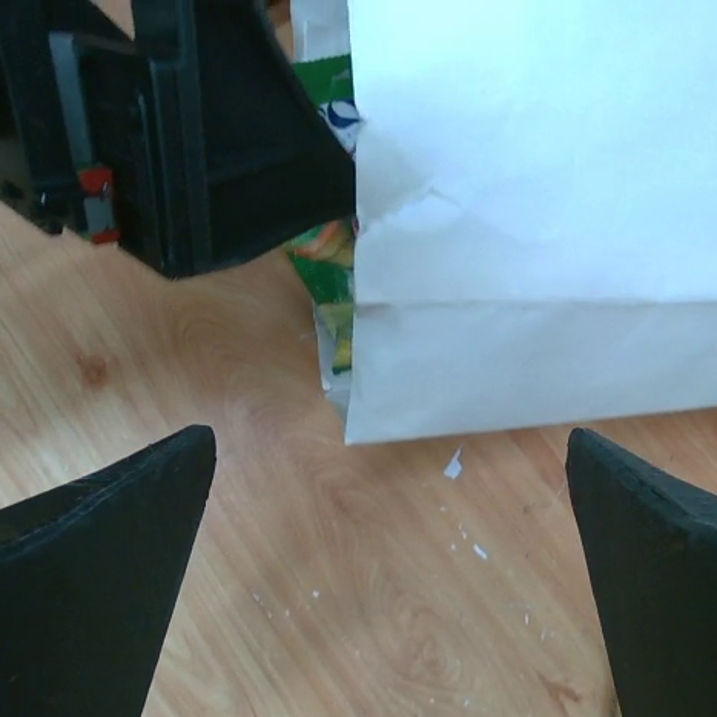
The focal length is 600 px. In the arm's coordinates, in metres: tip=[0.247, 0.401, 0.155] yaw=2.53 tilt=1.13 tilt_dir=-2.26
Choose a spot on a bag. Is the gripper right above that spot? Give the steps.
Bag: at (634, 206)
Spot straight below the gripper: (346, 479)
Offset right in the image: about 0.075 m
Offset up in the image: about 0.074 m
Image right, in the arm's axes = (cos(yaw), sin(yaw)) = (cos(2.53), sin(2.53)) = (-0.819, 0.574)
Image up, in the arm's axes = (-sin(yaw), cos(yaw)) = (-0.574, -0.819)
Move = offset right * image right + offset up * image up = 0.075 * (-0.819, 0.574) + 0.074 * (-0.574, -0.819) = (-0.104, -0.018) m
Goal = tip + move = (0.247, 0.401) + (-0.104, -0.018) = (0.143, 0.383) m
Length of the move = sqrt((-0.104)^2 + (-0.018)^2) = 0.106 m
Lined up (within 0.02 m)? 0.106 >= 0.02, so no
